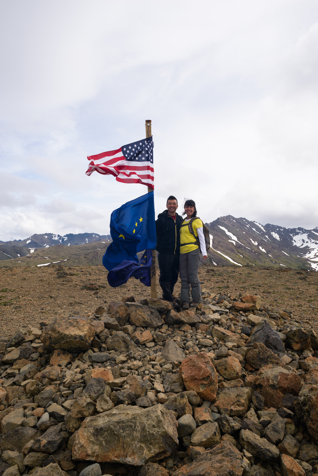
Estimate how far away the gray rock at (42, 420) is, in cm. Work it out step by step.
Opposite edges: (36, 425), (49, 414)
Actual span ≈ 31.6 cm
Apparent span = sqrt((49 - 36)^2 + (425 - 414)^2) = 17 px
Focal length ≈ 240 px
Distance = focal length * actual span / apparent span = 240 * 31.6 / 17 = 446.1 cm
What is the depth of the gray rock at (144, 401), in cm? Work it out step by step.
Opposite edges: (136, 404), (150, 400)
Actual span ≈ 30.1 cm
Apparent span = sqrt((150 - 136)^2 + (404 - 400)^2) = 15 px
Distance = focal length * actual span / apparent span = 240 * 30.1 / 15 = 481.6 cm
